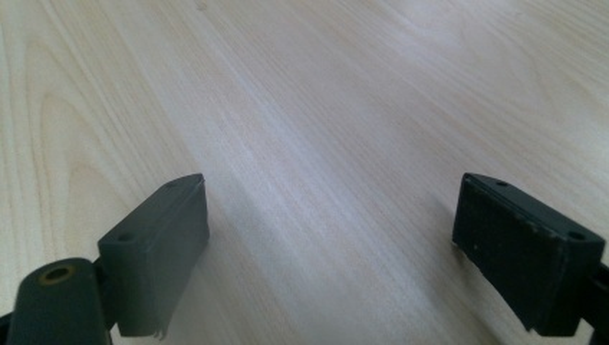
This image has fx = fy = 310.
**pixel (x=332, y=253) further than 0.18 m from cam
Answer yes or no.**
no

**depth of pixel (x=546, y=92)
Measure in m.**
approx. 0.132 m

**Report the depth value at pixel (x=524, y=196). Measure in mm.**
approx. 73 mm

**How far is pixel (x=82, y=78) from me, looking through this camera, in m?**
approx. 0.139 m

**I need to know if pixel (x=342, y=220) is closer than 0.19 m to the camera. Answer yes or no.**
yes

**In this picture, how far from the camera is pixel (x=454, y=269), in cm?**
approx. 9.7 cm

